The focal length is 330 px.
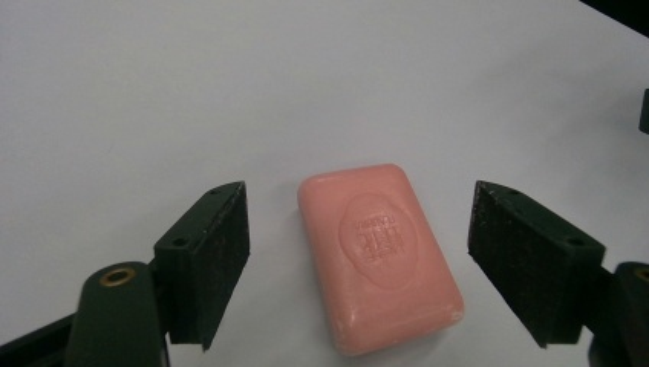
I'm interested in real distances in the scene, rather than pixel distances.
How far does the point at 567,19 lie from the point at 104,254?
40.3 cm

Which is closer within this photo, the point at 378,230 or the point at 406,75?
the point at 378,230

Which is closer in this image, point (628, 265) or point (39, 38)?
point (628, 265)

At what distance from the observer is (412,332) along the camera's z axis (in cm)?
12.4

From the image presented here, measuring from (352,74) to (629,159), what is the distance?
7.40 inches

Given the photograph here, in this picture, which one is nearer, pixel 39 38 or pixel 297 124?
pixel 297 124

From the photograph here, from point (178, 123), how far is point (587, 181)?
247mm

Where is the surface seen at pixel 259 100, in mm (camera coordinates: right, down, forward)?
(-40, -52, 210)

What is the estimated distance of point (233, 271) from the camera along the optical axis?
86 mm

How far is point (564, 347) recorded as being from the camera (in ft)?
0.470

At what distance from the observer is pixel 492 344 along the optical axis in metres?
0.144

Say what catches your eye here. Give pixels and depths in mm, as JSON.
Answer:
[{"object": "soap", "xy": [380, 256], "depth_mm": 133}]

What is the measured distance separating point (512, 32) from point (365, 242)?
0.256 meters

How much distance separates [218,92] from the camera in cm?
21.0

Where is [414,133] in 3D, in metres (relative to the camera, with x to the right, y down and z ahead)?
(0.057, -0.031, 0.207)

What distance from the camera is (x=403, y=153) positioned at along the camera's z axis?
0.197 metres

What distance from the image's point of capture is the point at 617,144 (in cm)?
21.9

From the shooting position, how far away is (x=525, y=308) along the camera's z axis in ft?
0.253
